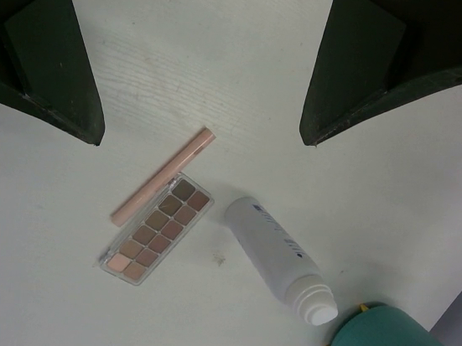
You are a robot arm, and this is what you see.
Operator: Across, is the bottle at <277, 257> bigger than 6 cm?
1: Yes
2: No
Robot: 2
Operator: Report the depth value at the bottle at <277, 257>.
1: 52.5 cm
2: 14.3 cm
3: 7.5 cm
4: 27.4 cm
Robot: 4
